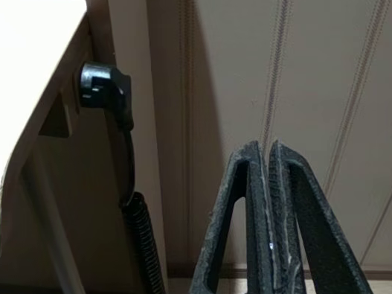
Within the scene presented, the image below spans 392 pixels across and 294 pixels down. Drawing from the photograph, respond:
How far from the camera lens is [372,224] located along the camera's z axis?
94.1cm

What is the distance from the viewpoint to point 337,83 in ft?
2.291

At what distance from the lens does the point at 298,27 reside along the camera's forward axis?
25.32 inches

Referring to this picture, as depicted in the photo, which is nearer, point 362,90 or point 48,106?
point 48,106

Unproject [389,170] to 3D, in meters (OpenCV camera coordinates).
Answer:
(0.343, 0.042, 0.826)

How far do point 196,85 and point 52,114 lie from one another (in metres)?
0.351

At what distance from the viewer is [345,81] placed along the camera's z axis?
69.7 cm

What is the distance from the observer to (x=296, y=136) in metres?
0.783

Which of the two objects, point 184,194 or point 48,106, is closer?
point 48,106

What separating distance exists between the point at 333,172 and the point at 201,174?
23.3 cm

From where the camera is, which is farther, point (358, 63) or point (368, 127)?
point (368, 127)

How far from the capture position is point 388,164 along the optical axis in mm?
813

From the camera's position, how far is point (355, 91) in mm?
706

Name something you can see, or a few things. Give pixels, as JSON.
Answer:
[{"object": "black cable", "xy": [141, 232]}]

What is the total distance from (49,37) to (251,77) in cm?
36.3

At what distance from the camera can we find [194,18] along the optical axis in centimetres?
63.5

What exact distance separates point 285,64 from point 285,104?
2.90 inches

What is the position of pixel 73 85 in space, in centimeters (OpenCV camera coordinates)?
(-10.1, -5.1, 41.1)
